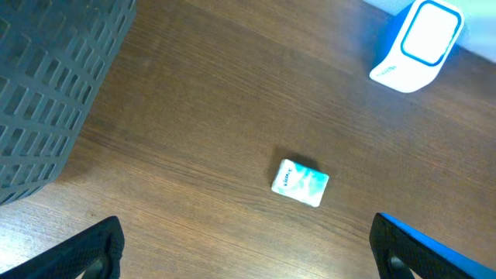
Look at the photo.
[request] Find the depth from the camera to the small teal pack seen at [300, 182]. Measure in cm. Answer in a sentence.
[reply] The distance from the camera to the small teal pack seen at [300, 182] is 38.3 cm.
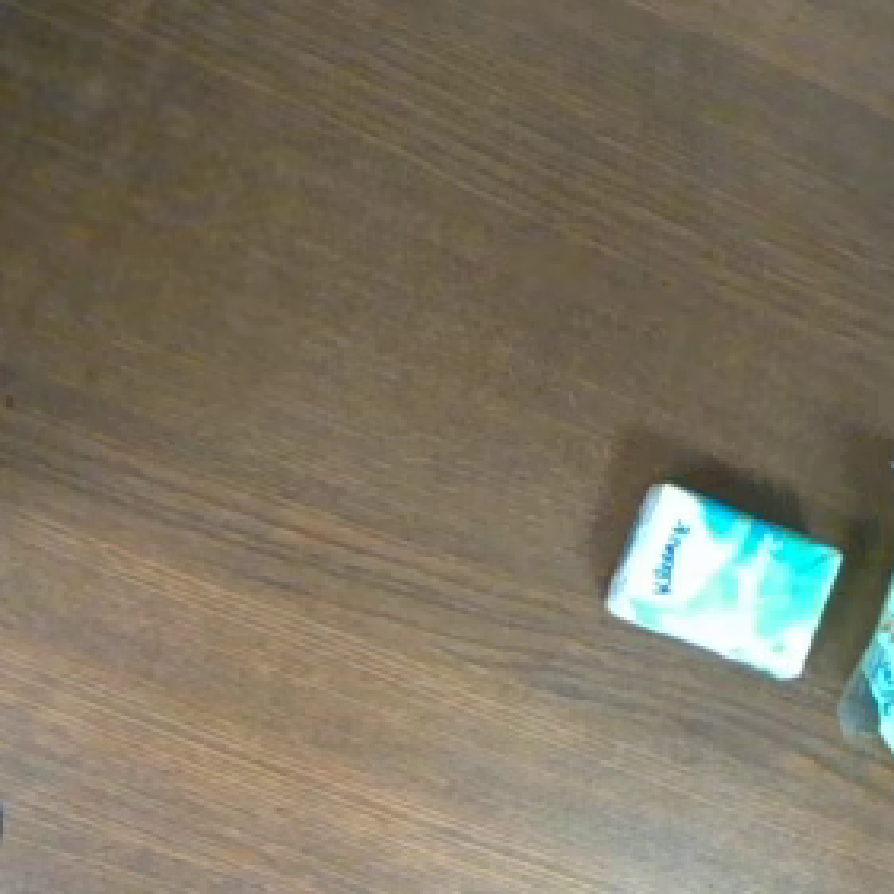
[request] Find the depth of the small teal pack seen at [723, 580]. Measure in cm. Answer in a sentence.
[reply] The distance from the camera to the small teal pack seen at [723, 580] is 38.4 cm.
